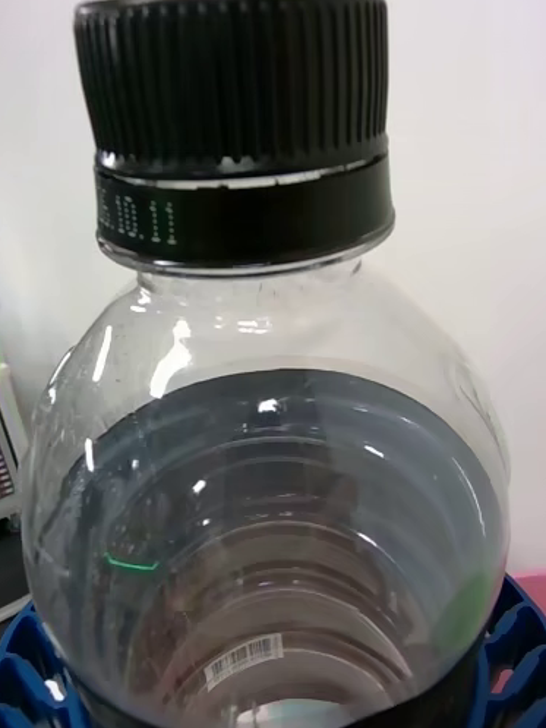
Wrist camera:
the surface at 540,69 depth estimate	28.6 cm.
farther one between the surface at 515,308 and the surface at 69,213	The surface at 69,213.
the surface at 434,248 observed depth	37.5 cm.
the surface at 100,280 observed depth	95.3 cm.
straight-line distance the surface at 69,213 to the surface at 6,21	29.7 cm.
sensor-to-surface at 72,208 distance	93.3 cm.
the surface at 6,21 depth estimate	86.9 cm.
